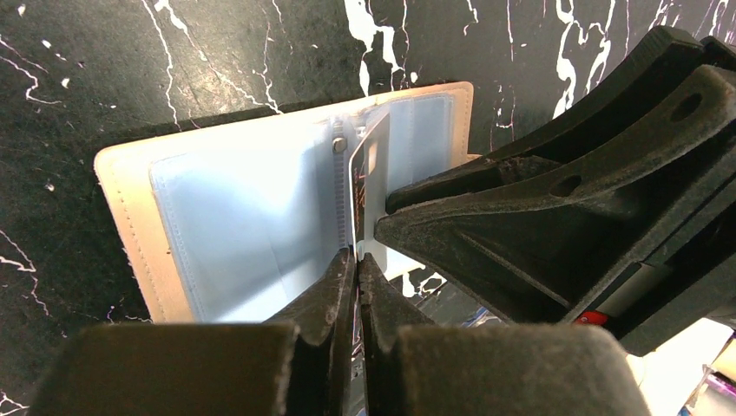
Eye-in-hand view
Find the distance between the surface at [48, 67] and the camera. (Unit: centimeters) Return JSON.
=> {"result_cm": 9.3}
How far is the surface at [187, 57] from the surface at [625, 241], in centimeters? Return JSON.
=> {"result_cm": 13.9}
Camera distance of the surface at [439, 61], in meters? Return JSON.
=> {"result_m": 0.170}
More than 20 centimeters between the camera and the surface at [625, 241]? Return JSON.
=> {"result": false}
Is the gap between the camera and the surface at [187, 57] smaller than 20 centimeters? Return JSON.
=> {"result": true}
